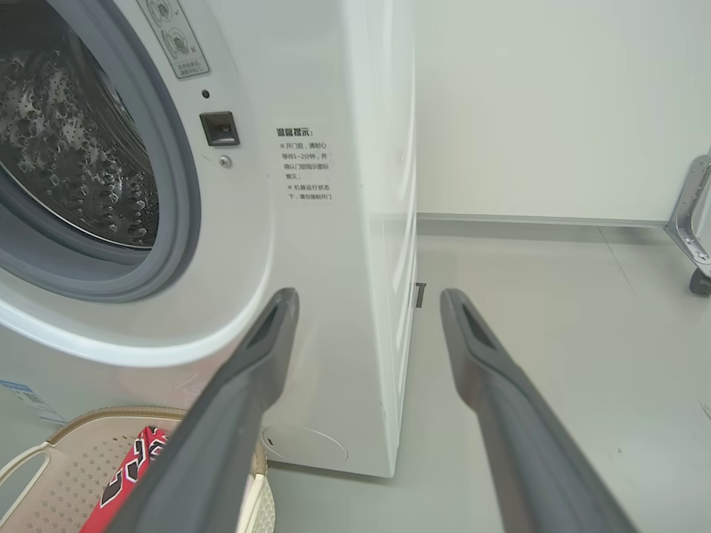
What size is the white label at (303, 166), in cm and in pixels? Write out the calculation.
Actual size ≈ 5.0 cm
Edge pixels: (299, 121), (308, 205)
Size in the image = √((308 - 299)² + (205 - 121)²) = 84 px
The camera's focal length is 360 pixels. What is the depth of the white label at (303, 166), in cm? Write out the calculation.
Distance from the camera = focal length · actual size / size in the image = 360 · 5.0 / 84 = 21.4 cm
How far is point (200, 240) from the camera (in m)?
0.300
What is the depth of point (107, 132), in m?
0.643
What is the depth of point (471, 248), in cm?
92.7
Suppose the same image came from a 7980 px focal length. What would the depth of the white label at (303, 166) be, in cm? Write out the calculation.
Distance from the camera = focal length · actual size / size in the image = 7980 · 5.0 / 84 = 475.0 cm
